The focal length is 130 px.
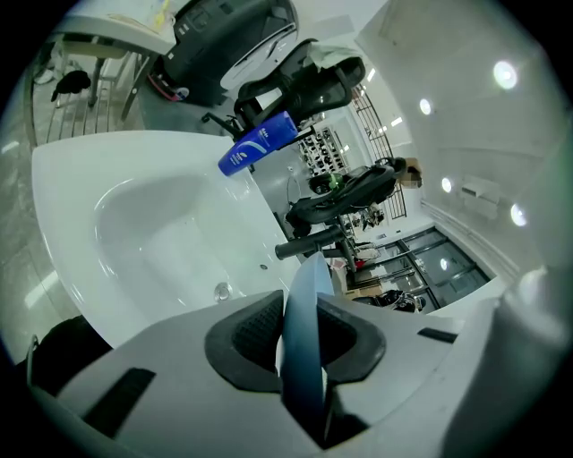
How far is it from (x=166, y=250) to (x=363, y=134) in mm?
5990

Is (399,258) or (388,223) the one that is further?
(388,223)

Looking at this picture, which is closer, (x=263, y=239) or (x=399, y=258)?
(x=263, y=239)

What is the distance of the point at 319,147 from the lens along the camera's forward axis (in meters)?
4.579

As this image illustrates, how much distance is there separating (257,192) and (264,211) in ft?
0.182

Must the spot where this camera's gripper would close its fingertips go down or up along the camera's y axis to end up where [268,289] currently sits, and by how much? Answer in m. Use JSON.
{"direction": "down", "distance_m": 0.111}

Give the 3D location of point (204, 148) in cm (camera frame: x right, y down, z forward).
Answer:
(-18.0, -16.9, 23.6)

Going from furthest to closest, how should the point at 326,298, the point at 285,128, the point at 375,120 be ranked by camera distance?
1. the point at 375,120
2. the point at 285,128
3. the point at 326,298

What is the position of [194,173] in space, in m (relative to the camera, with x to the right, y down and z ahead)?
(-0.175, -0.102, 0.210)

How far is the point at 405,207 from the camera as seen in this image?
15.564 feet

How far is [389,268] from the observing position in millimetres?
3958

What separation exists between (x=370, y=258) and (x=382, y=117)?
535.2cm

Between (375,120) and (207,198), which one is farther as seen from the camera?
(375,120)

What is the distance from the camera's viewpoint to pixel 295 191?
7.960ft

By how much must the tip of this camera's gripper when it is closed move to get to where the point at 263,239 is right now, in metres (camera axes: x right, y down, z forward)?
(-0.074, -0.025, 0.230)

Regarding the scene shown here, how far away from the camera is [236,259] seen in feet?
1.039

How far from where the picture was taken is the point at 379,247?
4845 mm

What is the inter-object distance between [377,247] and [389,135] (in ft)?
14.576

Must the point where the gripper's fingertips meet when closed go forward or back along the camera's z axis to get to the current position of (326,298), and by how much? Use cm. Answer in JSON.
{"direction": "back", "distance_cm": 2.0}

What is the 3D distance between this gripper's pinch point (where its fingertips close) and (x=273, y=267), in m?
0.248

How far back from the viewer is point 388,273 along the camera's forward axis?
3867 mm

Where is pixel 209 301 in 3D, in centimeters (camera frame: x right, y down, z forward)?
(-18.6, 17.2, 26.8)

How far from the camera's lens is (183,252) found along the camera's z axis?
0.245m

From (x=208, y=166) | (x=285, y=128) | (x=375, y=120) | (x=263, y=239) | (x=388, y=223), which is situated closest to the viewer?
(x=285, y=128)

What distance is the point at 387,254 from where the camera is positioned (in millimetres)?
4447

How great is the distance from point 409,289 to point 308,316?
16.259 ft

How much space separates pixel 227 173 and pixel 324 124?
5583 mm
